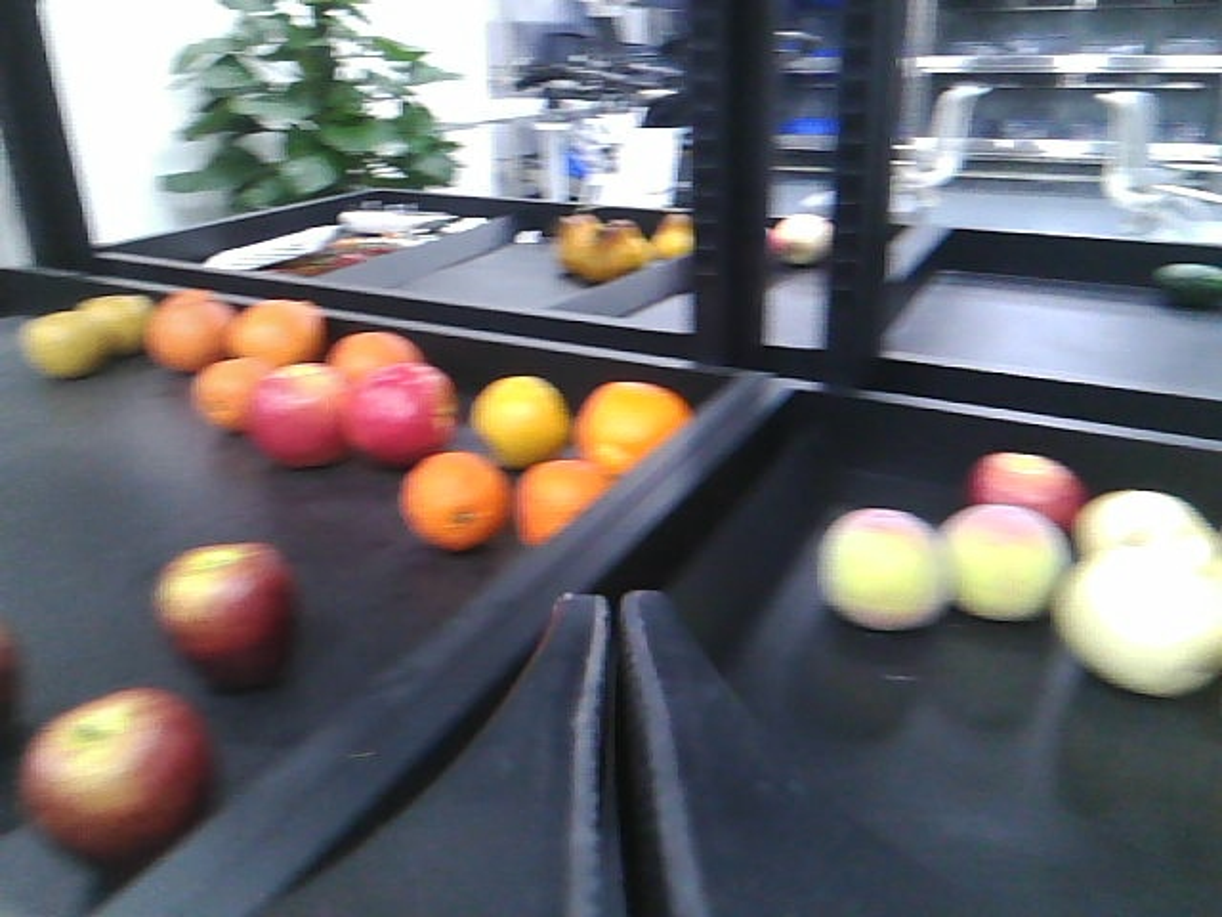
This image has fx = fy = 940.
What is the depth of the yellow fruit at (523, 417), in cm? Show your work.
True span ~ 7.8 cm
Edges: (489, 445), (558, 391)
Apparent span = sqrt((558 - 489)**2 + (445 - 391)**2) = 88 px
Depth = focal length * true span / apparent span = 940 * 7.8 / 88 = 83.3 cm
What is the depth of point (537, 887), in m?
0.060
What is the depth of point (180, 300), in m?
1.126
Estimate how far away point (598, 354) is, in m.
0.971
